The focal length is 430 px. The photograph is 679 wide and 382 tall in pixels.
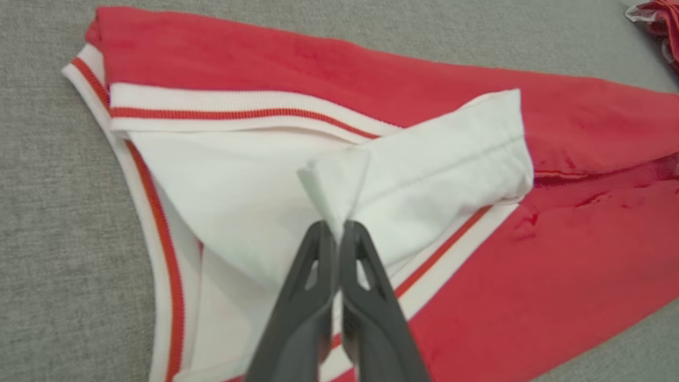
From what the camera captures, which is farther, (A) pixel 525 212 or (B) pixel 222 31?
(A) pixel 525 212

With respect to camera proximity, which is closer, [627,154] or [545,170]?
[545,170]

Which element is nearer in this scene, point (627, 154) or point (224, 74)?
point (224, 74)

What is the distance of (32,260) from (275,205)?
75mm

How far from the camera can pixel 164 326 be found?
127 mm

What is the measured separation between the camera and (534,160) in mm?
227

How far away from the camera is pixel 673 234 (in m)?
0.277

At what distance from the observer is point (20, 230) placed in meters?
0.121

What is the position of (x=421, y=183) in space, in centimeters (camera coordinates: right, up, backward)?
(2.7, 0.2, -14.2)

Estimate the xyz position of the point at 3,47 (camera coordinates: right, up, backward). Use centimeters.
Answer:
(-11.5, 4.9, -14.1)

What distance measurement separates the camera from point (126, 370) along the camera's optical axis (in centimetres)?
11.9

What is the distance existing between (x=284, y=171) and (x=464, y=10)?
20.0 cm

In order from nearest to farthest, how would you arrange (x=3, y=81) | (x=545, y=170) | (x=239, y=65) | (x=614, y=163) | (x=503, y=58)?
1. (x=3, y=81)
2. (x=239, y=65)
3. (x=545, y=170)
4. (x=614, y=163)
5. (x=503, y=58)

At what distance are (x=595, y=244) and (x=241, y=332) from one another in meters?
0.197

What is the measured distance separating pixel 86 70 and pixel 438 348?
165 mm

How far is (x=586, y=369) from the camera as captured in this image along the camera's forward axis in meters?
0.209

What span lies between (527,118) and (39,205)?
23.7 centimetres

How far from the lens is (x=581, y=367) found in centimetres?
20.8

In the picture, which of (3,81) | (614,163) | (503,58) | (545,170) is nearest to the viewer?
(3,81)

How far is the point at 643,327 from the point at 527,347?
107mm

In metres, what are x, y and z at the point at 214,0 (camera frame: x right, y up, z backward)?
(-0.056, 0.086, -0.193)

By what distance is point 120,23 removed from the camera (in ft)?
0.506

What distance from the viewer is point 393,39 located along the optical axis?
237 mm
